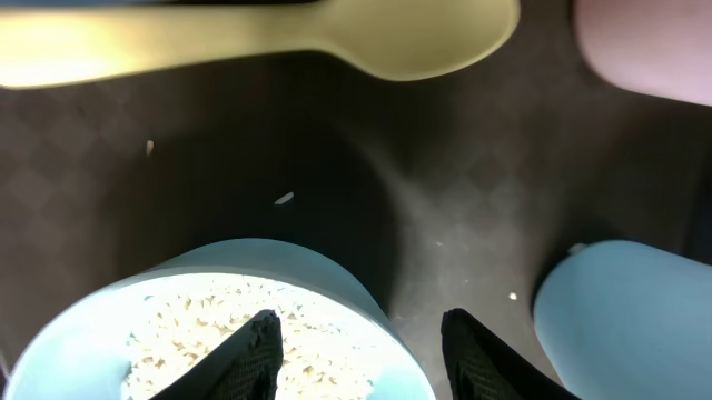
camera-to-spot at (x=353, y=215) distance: 13.1 cm
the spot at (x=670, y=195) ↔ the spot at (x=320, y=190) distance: 13.1 cm
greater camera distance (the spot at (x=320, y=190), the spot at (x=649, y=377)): the spot at (x=320, y=190)
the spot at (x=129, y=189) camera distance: 12.3 cm
